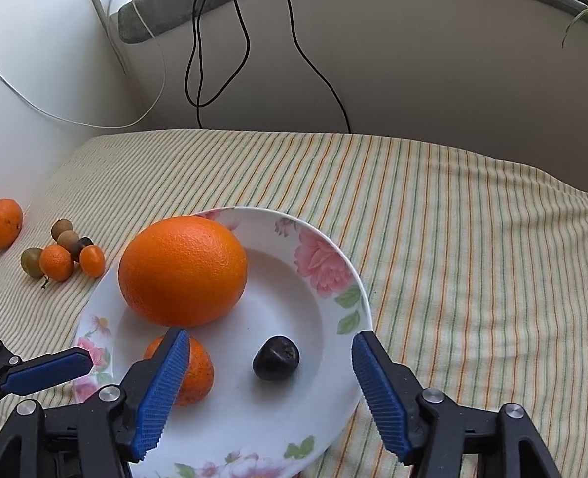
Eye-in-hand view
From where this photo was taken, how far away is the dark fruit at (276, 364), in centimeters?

14.1 centimetres

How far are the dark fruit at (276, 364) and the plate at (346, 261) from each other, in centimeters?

6.5 centimetres

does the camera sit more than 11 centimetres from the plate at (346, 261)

yes

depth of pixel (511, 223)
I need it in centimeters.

19.5 centimetres

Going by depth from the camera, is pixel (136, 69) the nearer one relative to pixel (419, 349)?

no

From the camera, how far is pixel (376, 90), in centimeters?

36.8 centimetres

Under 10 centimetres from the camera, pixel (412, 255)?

no

